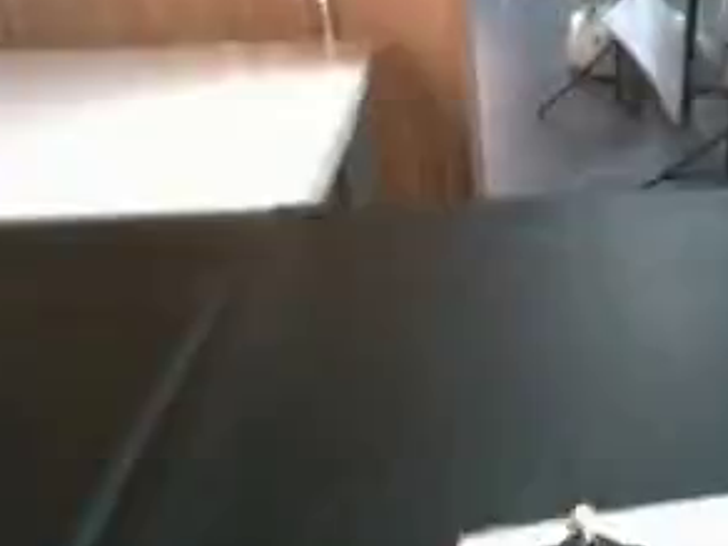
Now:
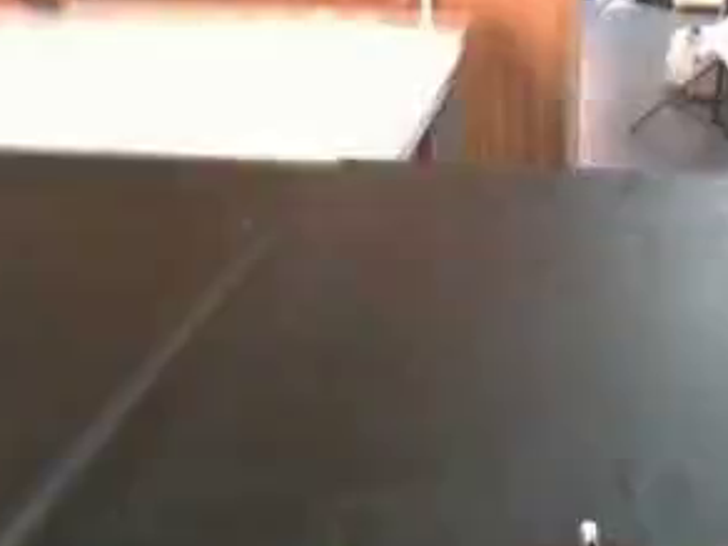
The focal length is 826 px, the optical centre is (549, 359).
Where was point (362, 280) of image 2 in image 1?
[311, 321]
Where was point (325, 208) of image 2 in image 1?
[269, 257]
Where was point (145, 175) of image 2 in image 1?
[104, 241]
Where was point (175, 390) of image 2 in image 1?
[176, 429]
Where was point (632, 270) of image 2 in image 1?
[529, 290]
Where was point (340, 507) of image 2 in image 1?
[322, 504]
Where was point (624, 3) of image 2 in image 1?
out of view
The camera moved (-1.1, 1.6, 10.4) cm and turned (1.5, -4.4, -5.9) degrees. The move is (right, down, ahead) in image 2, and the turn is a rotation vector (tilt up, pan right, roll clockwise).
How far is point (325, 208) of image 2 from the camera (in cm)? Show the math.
Match in image 1: (269, 257)
Lens distortion: small
Corrected for the turn = (269, 257) rotated by (-1.5, 4.4, 5.9) degrees = (349, 257)
Disparity in y = 257 - 208 = 49 px
Pixels from centre = 257 - 359 = -102 px
Depth = (focal length * move down - pixels from centre * move ahead) / disparity = (826 * 1.6 - (-102) * 10.4) / 49 = (1321.6 - (-1060.8)) / 49 = 2382.4 / 49 = 48.6 cm
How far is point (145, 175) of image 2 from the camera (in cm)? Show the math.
Match in image 1: (104, 241)
Lens distortion: small
Corrected for the turn = (104, 241) rotated by (-1.5, 4.4, 5.9) degrees = (197, 227)
Disparity in x = 197 - 145 = 52 px
Pixels from centre = 197 - 549 = -352 px
Depth = (focal length * move right - pixels from centre * move ahead) / disparity = (826 * (-1.1) - (-352) * 10.4) / 52 = (-908.6 - (-3660.8)) / 52 = 2752.2 / 52 = 52.9 cm
